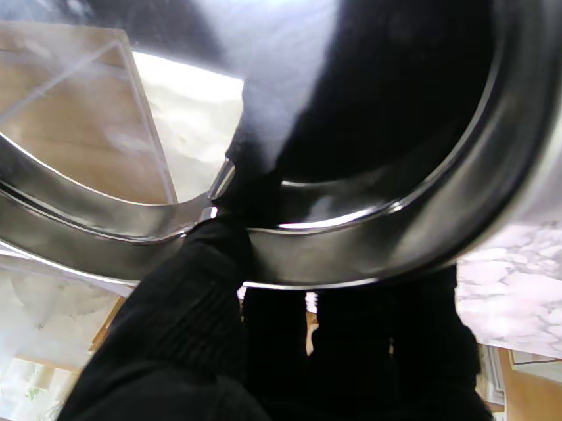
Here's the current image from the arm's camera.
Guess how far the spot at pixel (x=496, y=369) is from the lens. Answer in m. Approximately 0.635 m.
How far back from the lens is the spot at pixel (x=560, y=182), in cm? I'd estimate 10.8 cm.
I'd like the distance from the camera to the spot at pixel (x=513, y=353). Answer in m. 0.652 m, roughly.
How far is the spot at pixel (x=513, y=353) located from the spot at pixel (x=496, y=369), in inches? Best guess: 1.9 in.
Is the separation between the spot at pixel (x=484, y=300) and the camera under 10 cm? No.
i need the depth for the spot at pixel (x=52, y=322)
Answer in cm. The depth is 68.2 cm.
